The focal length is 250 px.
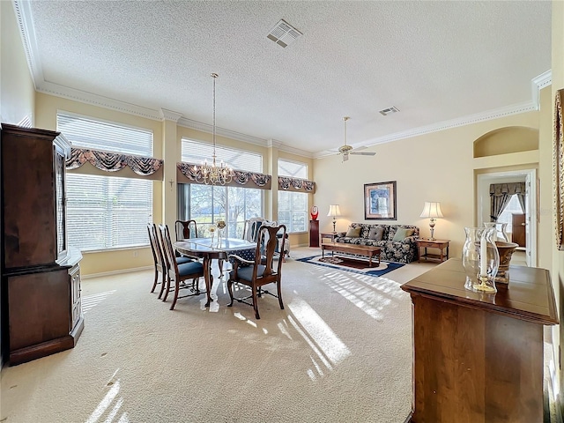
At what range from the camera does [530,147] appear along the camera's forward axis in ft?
16.6

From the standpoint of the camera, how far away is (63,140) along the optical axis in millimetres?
2525

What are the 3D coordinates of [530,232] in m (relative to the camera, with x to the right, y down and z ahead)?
(4.91, 0.41, 4.94)

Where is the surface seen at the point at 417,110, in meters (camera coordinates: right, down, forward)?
(2.74, -2.04, 5.07)

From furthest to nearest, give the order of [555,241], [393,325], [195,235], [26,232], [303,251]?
[303,251] > [195,235] > [393,325] > [26,232] > [555,241]

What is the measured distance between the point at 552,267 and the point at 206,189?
5.78m

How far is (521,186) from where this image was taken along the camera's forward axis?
25.8ft

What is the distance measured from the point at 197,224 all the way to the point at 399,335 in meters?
4.63

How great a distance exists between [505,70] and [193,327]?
17.7 feet

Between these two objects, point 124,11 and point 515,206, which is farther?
point 515,206

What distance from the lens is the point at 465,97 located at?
14.7ft

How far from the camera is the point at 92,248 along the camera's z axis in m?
4.56

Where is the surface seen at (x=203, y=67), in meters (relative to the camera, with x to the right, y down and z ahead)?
(-1.11, -2.03, 3.53)

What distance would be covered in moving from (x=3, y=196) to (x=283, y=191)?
6.41 m

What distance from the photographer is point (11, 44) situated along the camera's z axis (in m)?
2.47

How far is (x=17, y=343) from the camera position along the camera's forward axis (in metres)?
2.08

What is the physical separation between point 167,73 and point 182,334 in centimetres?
355

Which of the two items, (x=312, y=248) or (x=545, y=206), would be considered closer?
(x=545, y=206)

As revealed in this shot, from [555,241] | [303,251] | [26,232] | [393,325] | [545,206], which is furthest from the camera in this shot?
[303,251]

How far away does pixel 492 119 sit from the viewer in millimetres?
5207

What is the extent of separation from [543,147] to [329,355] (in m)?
3.86

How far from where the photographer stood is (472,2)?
2.45 m
